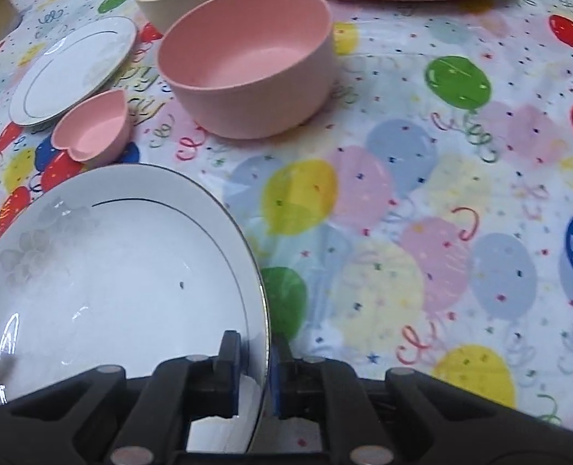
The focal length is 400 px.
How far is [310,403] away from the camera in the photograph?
0.091 meters

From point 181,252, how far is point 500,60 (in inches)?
9.92

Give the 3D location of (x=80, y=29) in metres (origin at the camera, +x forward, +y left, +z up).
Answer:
(0.379, 0.230, 0.236)

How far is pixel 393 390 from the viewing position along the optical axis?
83 mm

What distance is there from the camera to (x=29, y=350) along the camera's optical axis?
179 millimetres

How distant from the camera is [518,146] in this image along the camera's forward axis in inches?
8.40

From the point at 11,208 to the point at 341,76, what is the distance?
0.921 ft

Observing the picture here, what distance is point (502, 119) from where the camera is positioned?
0.734 ft

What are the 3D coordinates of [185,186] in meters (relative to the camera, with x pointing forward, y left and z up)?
(0.175, 0.045, 0.021)

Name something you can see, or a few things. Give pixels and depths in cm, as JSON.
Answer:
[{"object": "pink heart-shaped dish", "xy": [93, 133], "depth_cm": 29.6}, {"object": "small white plate", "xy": [71, 71], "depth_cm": 35.3}, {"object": "pink bowl", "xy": [246, 59], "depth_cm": 28.1}]

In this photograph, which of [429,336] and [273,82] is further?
[273,82]

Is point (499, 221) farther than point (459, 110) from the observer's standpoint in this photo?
No

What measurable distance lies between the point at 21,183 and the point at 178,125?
151 millimetres

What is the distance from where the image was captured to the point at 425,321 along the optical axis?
182 millimetres

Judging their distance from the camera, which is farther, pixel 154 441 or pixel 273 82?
pixel 273 82

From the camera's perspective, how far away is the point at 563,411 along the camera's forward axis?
14.5 cm

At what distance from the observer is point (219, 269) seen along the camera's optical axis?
168mm

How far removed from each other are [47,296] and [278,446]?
0.142 m
